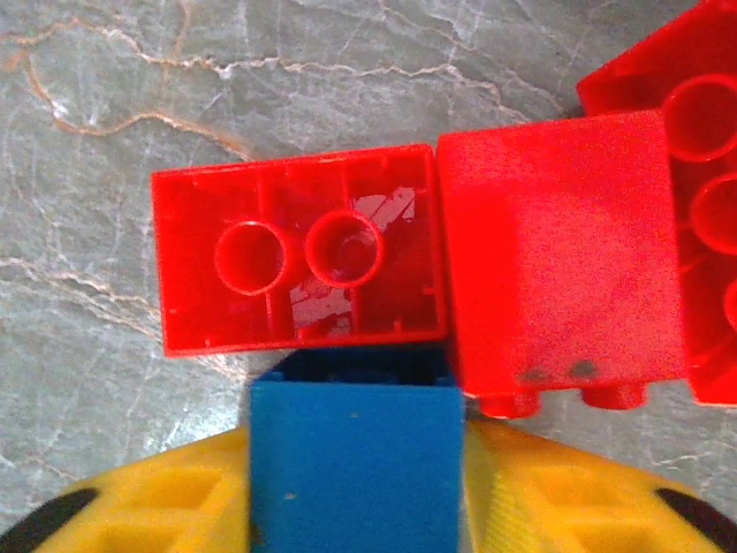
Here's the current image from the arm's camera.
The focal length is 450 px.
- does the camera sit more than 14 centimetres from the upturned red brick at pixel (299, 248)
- No.
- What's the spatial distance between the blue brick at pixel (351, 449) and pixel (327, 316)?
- 2.4 centimetres.
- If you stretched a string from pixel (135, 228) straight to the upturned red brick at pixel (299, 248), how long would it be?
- 4.7 centimetres.
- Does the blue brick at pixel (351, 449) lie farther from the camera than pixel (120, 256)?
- No.
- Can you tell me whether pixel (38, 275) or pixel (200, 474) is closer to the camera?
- Pixel (200, 474).
